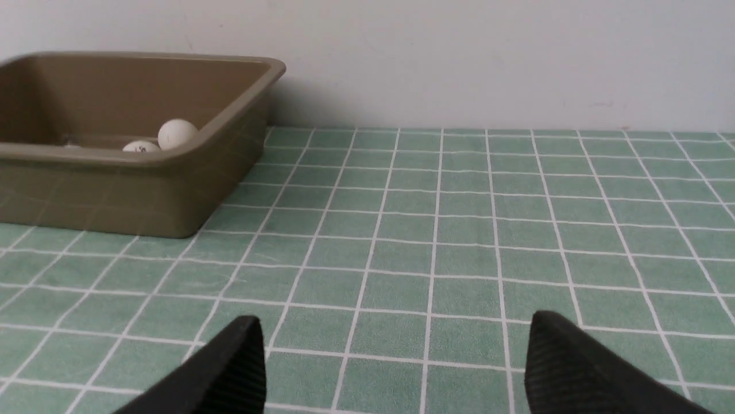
how far point [291, 340] from point [401, 217]
A) 6.7cm
B) 15.7cm
C) 10.2cm
B
Of point [380, 265] and point [291, 340], which one is farther from the camera?
A) point [291, 340]
B) point [380, 265]
B
Can you tell me whether point [401, 217] or point [383, 335] is closer to the camera?
A) point [383, 335]
B) point [401, 217]
A
please estimate depth for point [403, 303]
A) 165.3cm
B) 357.4cm
C) 76.5cm
D) 35.4cm
D
Can you see whether point [584, 79] or point [8, 273] is farther from the camera?
A) point [584, 79]
B) point [8, 273]
A
How far do you reckon point [380, 265] is from point [584, 79]?
A) 54.3cm
B) 18.8cm
C) 32.0cm
C
